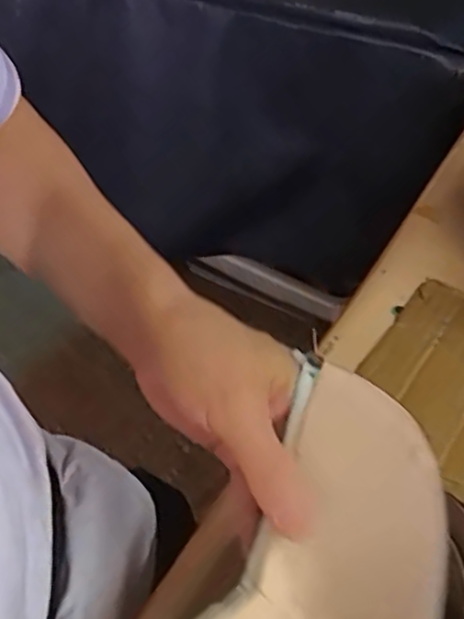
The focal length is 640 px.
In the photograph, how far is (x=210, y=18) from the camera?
898mm

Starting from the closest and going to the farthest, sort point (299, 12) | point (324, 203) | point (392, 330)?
point (392, 330) < point (299, 12) < point (324, 203)

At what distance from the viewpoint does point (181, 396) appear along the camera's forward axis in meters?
0.28

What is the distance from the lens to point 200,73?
98.7 cm

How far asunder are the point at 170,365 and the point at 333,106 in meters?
0.71

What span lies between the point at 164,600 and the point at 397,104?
2.212 feet

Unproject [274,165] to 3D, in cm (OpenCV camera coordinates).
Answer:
(7.0, -23.2, 101.8)

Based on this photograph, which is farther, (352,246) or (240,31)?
(352,246)

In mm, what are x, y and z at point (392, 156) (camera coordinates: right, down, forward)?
(226, -215, 874)

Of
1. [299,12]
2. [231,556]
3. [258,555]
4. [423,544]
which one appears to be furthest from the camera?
[299,12]

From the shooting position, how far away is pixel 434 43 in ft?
2.41

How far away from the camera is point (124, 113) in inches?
43.76

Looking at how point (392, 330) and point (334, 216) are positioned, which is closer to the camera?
point (392, 330)

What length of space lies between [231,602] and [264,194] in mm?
853

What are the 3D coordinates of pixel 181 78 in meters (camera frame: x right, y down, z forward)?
(-0.078, -0.368, 1.010)

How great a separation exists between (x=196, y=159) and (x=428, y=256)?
680 mm

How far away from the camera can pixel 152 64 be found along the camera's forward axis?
1.01m

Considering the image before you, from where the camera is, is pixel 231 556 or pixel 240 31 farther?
pixel 240 31

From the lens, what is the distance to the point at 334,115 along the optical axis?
899mm

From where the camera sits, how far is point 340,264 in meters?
1.04

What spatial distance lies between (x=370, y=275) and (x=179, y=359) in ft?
0.77

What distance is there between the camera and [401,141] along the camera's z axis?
84.8cm

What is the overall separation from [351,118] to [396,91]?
92mm
